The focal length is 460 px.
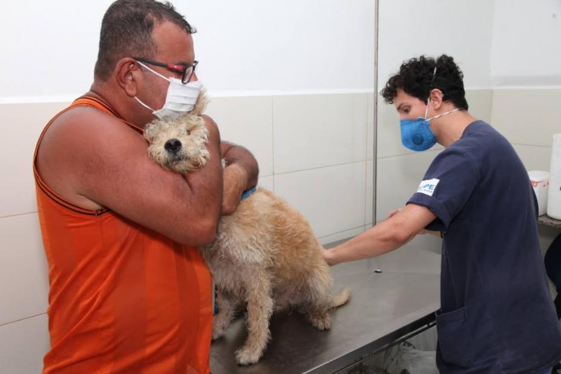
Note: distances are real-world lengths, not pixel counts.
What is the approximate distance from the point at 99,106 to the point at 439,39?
2396 mm

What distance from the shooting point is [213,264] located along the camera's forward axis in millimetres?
1438

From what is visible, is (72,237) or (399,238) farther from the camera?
(399,238)

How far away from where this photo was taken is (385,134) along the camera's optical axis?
2.71 m

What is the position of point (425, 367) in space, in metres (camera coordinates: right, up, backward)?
(0.64, -0.80, -2.06)

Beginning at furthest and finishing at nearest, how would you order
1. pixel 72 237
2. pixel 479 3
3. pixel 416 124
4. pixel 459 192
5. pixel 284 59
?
pixel 479 3, pixel 284 59, pixel 416 124, pixel 459 192, pixel 72 237

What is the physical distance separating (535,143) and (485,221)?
201 centimetres

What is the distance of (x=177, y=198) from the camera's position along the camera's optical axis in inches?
39.1

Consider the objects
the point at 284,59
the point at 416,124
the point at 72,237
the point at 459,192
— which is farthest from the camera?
the point at 284,59

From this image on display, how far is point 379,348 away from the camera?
160 cm

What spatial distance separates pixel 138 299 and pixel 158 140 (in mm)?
378

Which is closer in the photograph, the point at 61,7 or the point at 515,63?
the point at 61,7

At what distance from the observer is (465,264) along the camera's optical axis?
4.72 ft

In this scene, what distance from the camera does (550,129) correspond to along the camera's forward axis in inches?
117

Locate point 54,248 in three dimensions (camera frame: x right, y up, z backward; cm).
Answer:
(-52, -14, -105)

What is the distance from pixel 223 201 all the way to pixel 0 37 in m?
0.90

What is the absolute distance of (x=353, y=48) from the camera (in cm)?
243

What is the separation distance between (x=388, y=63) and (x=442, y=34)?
0.52m

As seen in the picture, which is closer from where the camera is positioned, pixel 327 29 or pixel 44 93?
pixel 44 93

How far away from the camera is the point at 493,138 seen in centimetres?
141

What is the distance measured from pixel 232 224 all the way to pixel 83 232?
0.45 metres

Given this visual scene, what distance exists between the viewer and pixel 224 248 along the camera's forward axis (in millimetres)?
1386

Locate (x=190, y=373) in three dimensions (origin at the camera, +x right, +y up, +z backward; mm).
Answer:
(-237, -492, -1221)
